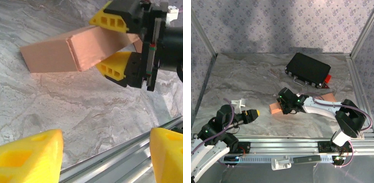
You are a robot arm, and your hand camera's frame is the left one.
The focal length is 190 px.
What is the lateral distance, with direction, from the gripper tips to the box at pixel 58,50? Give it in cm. left 5.4 cm
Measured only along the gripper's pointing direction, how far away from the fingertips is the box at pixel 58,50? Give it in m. 0.133 m
